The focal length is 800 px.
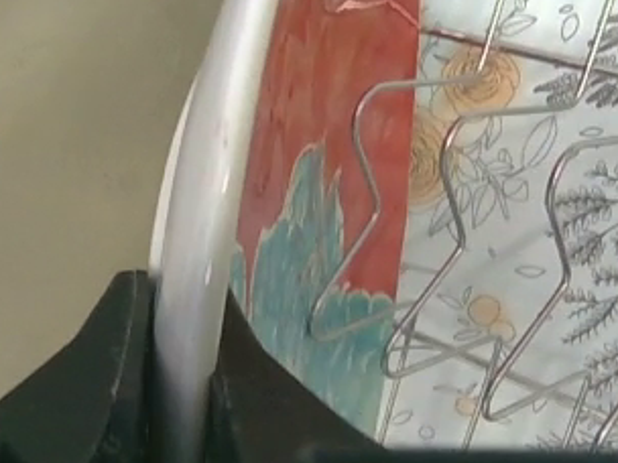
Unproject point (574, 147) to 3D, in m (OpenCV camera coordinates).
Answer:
(0.089, -0.029, 0.289)

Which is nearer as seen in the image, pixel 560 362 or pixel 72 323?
pixel 72 323

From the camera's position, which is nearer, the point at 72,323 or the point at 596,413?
the point at 72,323

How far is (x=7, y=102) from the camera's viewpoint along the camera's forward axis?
0.191 meters

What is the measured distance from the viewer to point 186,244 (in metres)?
0.112

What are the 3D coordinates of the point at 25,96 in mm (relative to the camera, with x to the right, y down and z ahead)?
(-72, -34, 194)

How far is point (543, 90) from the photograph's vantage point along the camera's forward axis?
0.290 metres

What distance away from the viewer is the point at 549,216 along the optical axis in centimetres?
30.0

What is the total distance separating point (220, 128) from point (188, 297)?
2.5 centimetres

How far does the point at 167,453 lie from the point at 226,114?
4.8 centimetres

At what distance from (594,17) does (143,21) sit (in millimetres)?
152

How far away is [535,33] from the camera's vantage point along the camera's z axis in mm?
285

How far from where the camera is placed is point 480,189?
0.310 meters

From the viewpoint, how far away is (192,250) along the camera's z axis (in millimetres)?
111

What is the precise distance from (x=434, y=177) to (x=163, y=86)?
0.126 metres

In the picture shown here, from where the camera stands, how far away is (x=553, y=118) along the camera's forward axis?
0.956 ft

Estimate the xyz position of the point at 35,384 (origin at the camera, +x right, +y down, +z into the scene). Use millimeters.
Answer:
(-31, 18, 89)

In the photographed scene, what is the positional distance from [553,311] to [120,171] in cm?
17.2

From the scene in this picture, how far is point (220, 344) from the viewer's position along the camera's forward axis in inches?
4.24

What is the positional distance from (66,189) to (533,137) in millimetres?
168
